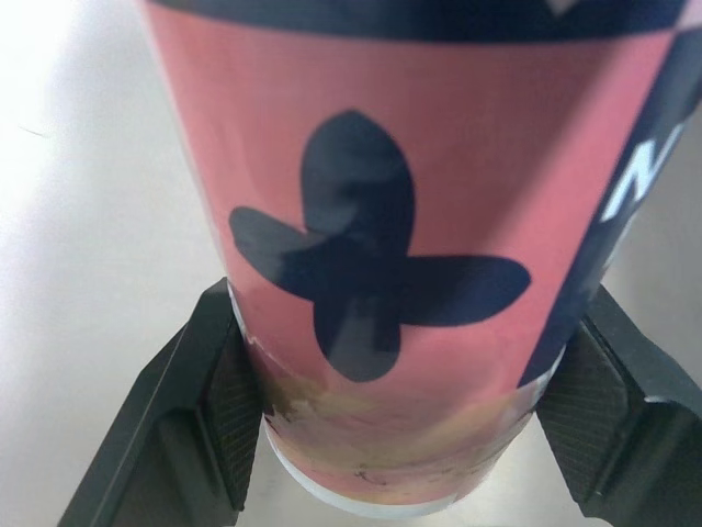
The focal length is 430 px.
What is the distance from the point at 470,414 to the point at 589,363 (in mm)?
20

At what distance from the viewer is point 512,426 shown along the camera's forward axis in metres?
0.068

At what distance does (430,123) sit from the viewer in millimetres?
43

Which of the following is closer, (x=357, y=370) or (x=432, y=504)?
(x=357, y=370)

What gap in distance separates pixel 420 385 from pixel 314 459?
0.028 meters

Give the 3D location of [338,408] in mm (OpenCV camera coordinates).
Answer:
(-2, 20, 60)

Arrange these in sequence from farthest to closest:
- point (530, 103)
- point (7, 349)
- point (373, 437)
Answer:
point (7, 349) → point (373, 437) → point (530, 103)

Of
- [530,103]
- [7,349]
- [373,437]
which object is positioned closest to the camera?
[530,103]

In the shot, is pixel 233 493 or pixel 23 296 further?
pixel 23 296

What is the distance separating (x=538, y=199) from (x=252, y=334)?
0.135 ft

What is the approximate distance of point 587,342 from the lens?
6.3 cm

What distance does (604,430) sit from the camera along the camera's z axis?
0.060 m

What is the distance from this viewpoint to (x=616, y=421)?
0.058 metres

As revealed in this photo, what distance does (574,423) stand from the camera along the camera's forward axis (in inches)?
2.62

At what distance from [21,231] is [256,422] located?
0.468 ft

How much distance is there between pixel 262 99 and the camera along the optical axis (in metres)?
0.045

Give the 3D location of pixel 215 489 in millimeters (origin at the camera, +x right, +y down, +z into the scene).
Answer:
(-20, 33, 63)

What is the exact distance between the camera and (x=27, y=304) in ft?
0.482

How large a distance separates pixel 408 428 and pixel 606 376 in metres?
0.029

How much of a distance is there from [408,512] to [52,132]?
0.633 feet

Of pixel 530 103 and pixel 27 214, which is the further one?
pixel 27 214

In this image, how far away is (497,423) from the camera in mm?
64

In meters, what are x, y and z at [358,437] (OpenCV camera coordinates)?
(0.001, 0.025, 0.063)
